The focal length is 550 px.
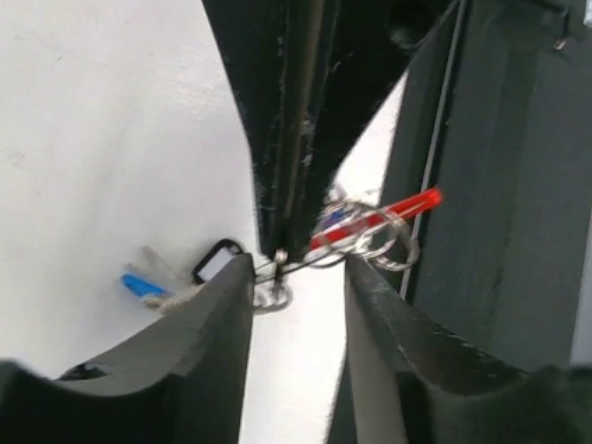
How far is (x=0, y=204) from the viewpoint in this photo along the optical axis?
0.33 metres

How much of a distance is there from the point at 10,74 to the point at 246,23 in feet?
0.97

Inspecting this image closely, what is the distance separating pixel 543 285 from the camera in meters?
0.39

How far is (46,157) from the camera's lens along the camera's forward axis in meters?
0.33

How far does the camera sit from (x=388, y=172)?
0.38 meters

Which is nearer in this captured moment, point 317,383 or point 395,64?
point 395,64

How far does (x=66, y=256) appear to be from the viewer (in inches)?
12.98

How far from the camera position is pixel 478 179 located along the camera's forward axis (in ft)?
1.28

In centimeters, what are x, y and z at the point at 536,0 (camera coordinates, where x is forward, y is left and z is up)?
(41.9, -18.9, 17.3)

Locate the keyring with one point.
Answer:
[373, 242]

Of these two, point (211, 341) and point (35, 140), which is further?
point (35, 140)

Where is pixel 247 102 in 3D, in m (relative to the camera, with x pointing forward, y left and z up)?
(0.111, 0.010, 0.024)

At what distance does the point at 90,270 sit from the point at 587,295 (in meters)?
0.35

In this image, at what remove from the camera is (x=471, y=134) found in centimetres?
39.5

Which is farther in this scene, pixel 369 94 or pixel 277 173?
pixel 277 173

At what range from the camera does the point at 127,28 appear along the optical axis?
1.158ft

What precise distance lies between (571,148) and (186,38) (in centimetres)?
29.5

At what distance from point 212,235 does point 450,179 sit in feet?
0.56
